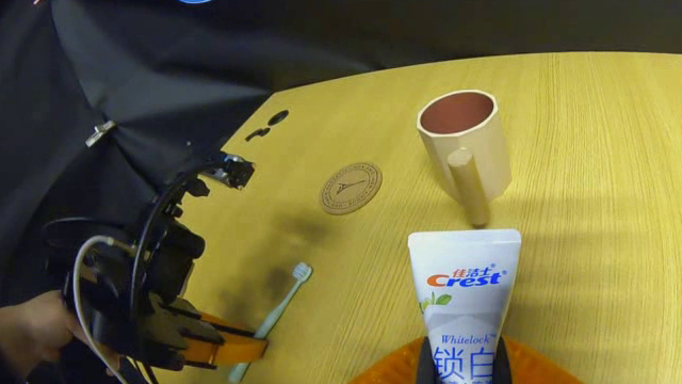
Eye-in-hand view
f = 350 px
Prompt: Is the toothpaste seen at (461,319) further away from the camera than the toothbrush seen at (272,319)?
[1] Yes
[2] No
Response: 2

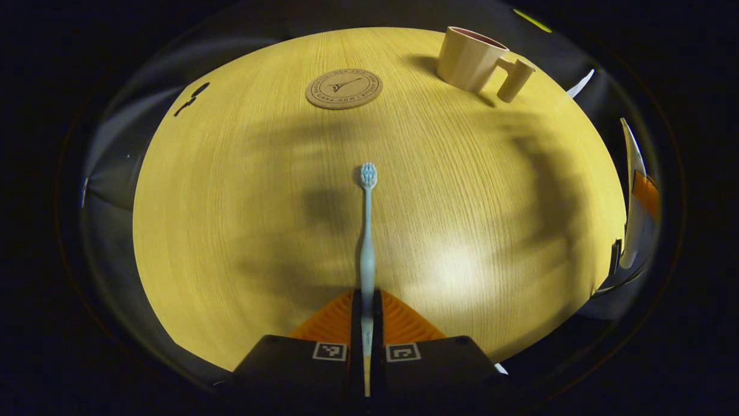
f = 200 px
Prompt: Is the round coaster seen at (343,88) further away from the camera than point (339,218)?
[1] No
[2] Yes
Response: 2

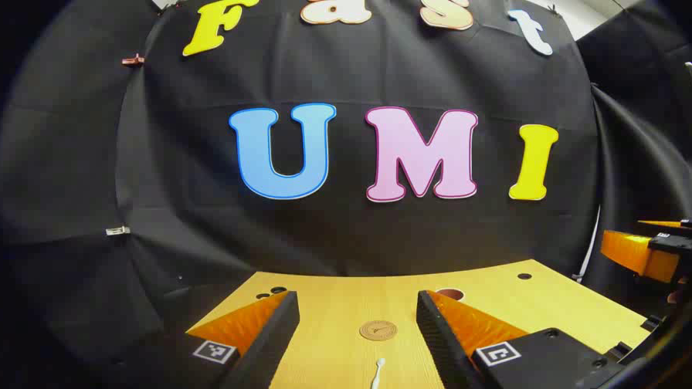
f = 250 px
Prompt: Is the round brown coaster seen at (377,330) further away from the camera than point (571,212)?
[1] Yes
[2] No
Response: 2

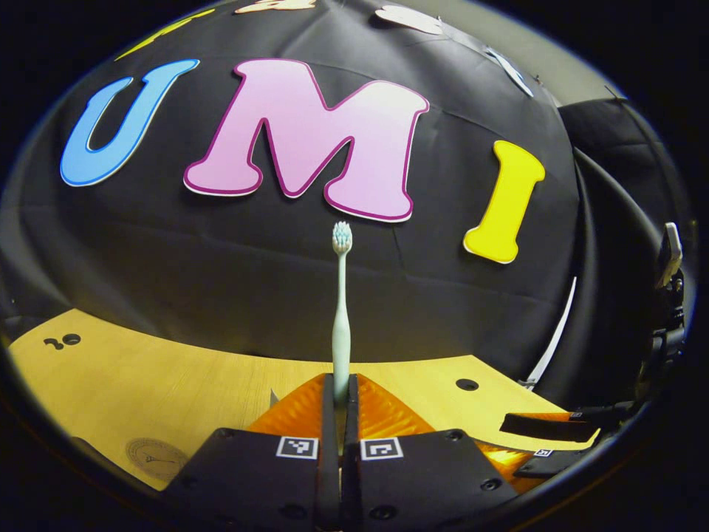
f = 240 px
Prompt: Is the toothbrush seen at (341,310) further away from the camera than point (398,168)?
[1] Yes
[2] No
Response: 2

